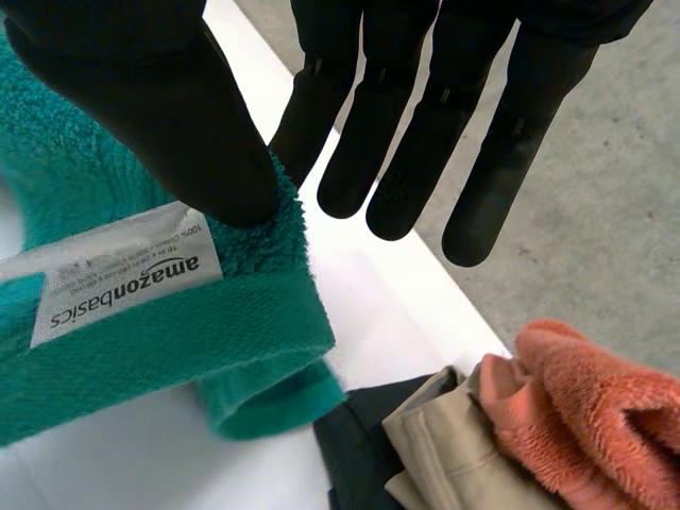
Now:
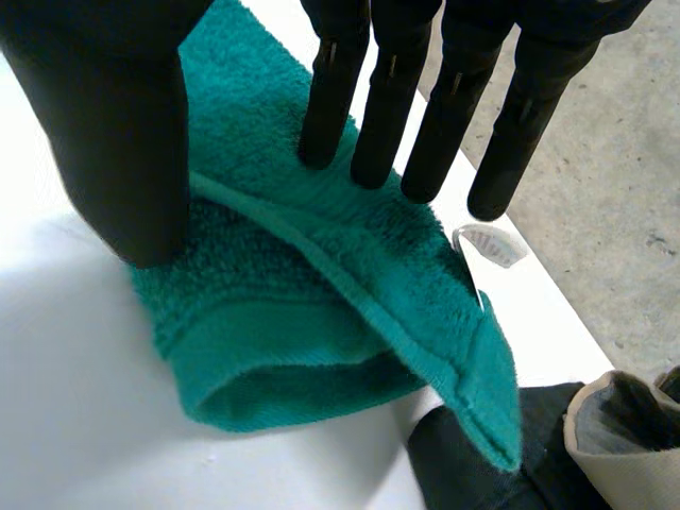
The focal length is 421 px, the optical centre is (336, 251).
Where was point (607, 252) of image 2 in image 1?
[493, 262]
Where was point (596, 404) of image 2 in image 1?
[436, 387]
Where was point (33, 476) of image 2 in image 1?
[135, 454]
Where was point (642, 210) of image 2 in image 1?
[512, 230]
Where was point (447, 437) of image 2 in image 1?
[329, 418]
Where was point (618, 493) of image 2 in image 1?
[391, 436]
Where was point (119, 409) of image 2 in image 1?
[162, 424]
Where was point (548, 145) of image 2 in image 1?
[445, 182]
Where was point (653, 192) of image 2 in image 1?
[519, 217]
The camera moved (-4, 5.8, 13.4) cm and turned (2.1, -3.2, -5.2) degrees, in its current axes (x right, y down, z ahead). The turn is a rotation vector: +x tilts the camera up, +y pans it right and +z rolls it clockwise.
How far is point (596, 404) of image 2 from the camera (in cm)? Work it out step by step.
Same point in image 1: (436, 387)
Lens distortion: small
With the camera's turn undone = (436, 387) rotated by (-2.1, 3.2, 5.2) degrees = (449, 416)
Parallax in x = 449 - 596 = -147 px
Pixels from centre = 449 - 336 = 113 px
Depth = (focal length * move right - pixels from centre * move ahead) / parallax = (421 * (-4) - 113 * 13.4) / (-147) = (-1684 - 1514.2) / (-147) = -3198.2 / (-147) = 21.8 cm
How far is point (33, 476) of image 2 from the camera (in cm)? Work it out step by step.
Same point in image 1: (135, 454)
Lens distortion: small
With the camera's turn undone = (135, 454) rotated by (-2.1, 3.2, 5.2) degrees = (142, 450)
Parallax in x = 142 - 33 = 109 px
Pixels from centre = 142 - 336 = -194 px
Depth = (focal length * move right - pixels from centre * move ahead) / parallax = (421 * (-4) - (-194) * 13.4) / 109 = (-1684 - (-2599.6)) / 109 = 915.6 / 109 = 8.4 cm
